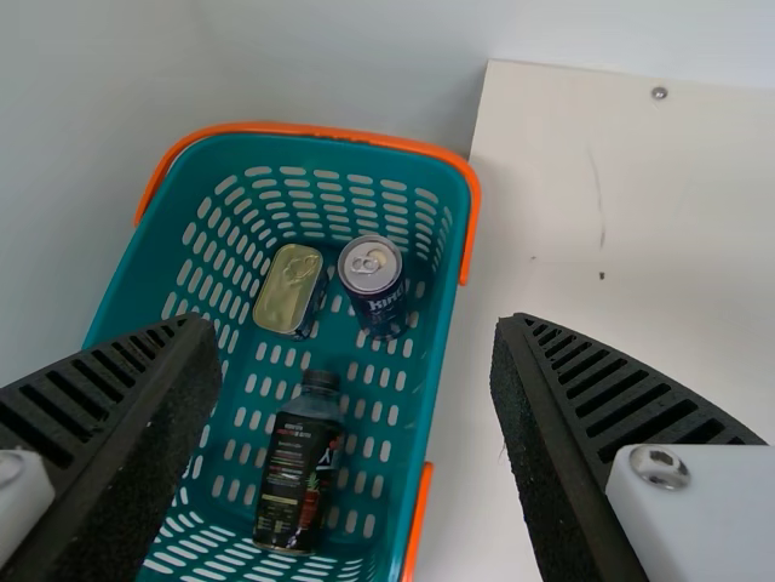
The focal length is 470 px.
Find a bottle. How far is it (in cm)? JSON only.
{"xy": [308, 435], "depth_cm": 43.5}
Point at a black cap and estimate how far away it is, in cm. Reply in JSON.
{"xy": [319, 378], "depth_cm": 46.8}
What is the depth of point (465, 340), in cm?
38.5
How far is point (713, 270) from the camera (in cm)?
38.8
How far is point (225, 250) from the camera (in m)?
0.487
